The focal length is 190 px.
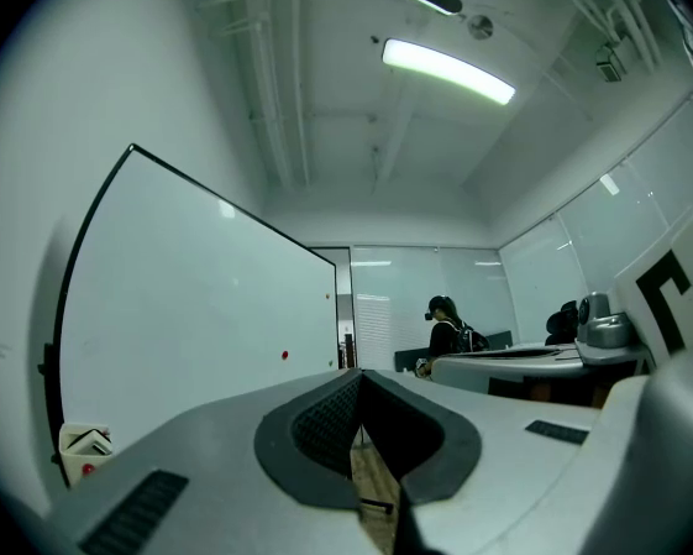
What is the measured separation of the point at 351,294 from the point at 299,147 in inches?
80.34

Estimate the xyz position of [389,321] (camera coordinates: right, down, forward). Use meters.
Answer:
(0.539, 0.560, 2.256)

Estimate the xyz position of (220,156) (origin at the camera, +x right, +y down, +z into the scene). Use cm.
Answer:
(-111.9, -106.0, 131.5)

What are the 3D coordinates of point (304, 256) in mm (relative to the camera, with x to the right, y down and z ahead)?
(-231, -116, 1012)

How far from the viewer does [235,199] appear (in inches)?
66.91

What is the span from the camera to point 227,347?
53.8 centimetres

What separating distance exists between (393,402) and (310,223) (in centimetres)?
260.4

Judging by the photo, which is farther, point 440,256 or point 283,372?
point 440,256

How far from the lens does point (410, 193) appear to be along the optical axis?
2789 mm

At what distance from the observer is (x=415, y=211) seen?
2.697 meters

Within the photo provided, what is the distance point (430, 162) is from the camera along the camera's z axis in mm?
2523

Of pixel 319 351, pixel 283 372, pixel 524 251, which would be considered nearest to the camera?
pixel 283 372

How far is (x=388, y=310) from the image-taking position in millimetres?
2294

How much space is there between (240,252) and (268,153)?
87.11 inches

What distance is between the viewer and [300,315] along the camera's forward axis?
891 millimetres

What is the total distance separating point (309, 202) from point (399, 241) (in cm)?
141.9

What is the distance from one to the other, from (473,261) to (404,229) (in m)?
1.246

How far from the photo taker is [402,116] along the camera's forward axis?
1.687 metres

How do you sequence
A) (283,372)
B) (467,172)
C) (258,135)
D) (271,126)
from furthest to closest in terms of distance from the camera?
1. (467,172)
2. (258,135)
3. (271,126)
4. (283,372)

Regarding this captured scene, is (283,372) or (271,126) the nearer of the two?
(283,372)

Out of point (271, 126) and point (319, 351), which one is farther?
point (271, 126)

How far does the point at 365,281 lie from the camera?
7.815ft

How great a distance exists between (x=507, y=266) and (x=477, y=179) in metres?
1.772
